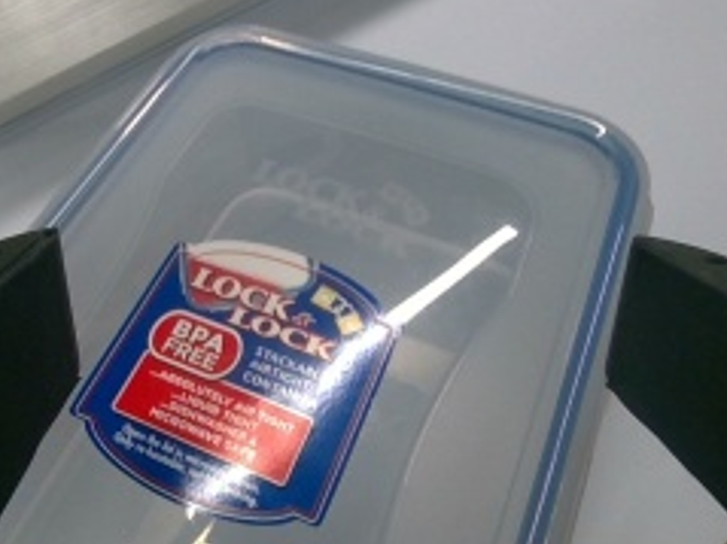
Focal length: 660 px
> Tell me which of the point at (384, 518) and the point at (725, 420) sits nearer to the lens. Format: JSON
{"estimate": "point at (725, 420)"}
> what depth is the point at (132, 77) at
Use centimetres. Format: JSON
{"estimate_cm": 26.6}
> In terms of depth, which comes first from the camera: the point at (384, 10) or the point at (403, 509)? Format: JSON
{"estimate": "point at (403, 509)"}
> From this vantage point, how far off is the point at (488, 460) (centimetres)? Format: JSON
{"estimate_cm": 12.1}
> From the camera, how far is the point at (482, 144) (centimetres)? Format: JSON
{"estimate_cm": 15.9}
